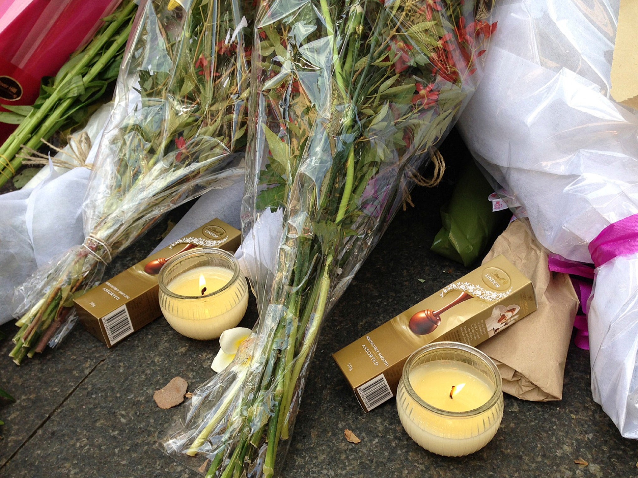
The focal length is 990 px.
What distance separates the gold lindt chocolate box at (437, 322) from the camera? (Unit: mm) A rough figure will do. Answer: 733
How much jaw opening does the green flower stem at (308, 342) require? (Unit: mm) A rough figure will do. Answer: 7
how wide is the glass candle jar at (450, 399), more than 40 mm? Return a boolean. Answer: True
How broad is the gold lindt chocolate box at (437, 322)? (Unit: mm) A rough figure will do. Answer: 33
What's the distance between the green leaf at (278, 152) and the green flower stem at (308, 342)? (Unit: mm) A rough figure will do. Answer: 139
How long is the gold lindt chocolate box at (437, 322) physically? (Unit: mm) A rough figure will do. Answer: 154
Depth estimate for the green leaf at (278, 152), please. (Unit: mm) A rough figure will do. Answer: 719
